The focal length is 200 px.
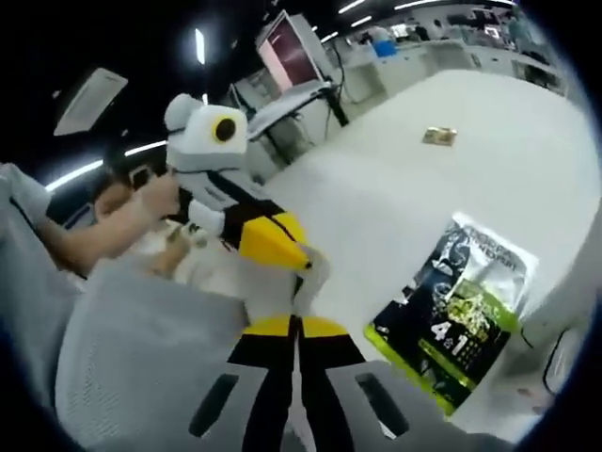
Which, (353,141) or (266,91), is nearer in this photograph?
(353,141)

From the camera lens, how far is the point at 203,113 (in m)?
0.14

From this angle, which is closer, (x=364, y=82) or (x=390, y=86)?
(x=390, y=86)

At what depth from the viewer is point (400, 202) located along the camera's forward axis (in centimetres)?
22.9

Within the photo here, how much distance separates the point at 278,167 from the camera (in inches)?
68.20

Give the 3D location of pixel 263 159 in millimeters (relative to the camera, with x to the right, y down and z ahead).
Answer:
(-296, -584, 1646)

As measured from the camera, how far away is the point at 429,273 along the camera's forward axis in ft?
0.50

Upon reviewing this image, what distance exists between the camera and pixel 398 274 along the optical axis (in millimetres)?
173

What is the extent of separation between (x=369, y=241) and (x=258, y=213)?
0.14 m

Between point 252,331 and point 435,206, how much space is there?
227 millimetres

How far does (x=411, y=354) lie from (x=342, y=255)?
0.14 metres

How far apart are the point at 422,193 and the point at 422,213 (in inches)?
1.39

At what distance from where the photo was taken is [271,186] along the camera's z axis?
1.516 ft

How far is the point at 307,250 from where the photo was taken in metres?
0.14

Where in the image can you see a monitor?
[290, 49]

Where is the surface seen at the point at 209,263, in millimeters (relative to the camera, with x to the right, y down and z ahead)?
(-183, 75, 379)

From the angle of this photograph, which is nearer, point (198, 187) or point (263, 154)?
point (198, 187)

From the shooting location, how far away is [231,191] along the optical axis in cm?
16.6

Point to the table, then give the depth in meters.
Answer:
(439, 136), 0.266 meters
